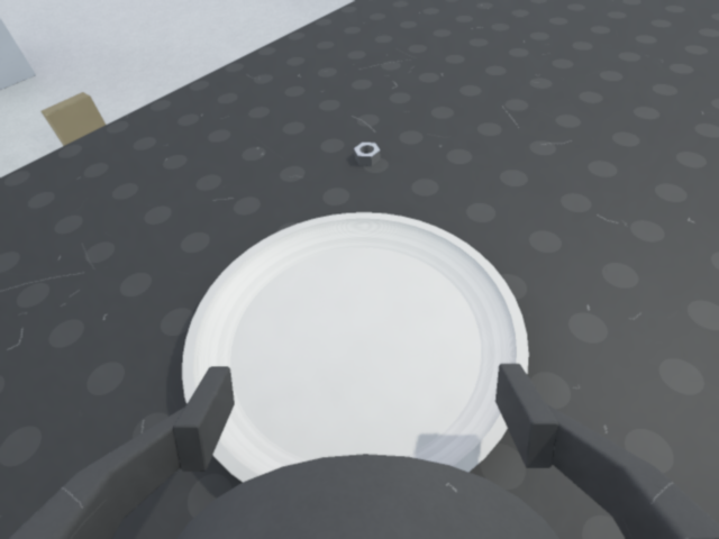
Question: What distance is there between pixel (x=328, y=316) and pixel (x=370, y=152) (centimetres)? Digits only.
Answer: 14.5

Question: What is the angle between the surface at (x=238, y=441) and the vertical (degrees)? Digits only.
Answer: 56

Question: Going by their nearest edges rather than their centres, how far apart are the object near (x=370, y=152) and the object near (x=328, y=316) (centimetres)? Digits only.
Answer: 6.3

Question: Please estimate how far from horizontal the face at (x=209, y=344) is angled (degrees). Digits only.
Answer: 34

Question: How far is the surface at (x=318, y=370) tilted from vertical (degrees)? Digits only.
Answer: 90

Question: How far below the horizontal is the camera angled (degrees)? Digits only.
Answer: 49

